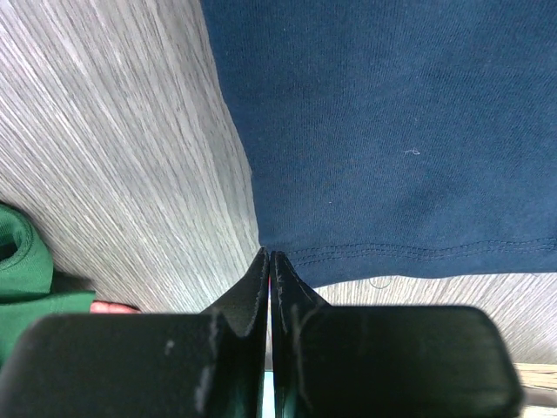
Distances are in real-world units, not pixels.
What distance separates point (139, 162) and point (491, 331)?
13.3 cm

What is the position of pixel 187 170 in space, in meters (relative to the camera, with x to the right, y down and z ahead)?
(-0.037, -0.017, 0.139)

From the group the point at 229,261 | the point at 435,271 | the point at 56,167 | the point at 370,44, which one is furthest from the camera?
the point at 229,261

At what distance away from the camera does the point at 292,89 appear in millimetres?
100

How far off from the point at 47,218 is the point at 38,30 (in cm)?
9.9

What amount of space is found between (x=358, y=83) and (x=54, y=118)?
0.350ft

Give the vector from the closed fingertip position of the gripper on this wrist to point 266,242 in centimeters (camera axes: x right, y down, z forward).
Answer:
(-0.2, -0.4, 0.7)

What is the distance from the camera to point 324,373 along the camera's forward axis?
0.030m

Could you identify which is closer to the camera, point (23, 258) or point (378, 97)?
point (378, 97)

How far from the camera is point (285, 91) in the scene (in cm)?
10.1

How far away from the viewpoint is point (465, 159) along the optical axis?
0.116m

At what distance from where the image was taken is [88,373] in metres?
0.030

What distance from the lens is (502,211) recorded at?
5.21 inches

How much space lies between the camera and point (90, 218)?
0.166m

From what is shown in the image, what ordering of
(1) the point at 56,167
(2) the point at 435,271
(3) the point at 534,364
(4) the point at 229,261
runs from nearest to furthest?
1. (1) the point at 56,167
2. (2) the point at 435,271
3. (4) the point at 229,261
4. (3) the point at 534,364

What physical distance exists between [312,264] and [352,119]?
0.263 feet

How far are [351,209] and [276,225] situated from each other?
0.106 feet

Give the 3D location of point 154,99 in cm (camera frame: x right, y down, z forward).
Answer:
(-4.2, -3.8, 11.5)

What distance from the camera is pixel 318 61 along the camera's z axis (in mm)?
93

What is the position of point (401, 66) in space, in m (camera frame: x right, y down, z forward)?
(0.034, -0.040, 0.094)

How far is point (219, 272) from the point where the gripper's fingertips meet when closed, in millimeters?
62

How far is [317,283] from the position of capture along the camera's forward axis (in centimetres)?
17.5

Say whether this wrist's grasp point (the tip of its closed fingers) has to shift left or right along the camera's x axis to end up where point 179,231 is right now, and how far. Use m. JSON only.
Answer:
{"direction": "left", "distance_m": 0.047}

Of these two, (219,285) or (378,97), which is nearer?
(378,97)

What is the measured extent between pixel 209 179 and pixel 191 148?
1.7cm

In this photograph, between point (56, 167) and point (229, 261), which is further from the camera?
point (229, 261)

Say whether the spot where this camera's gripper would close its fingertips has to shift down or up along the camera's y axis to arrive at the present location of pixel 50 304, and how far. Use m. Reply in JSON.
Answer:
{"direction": "down", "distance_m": 0.035}
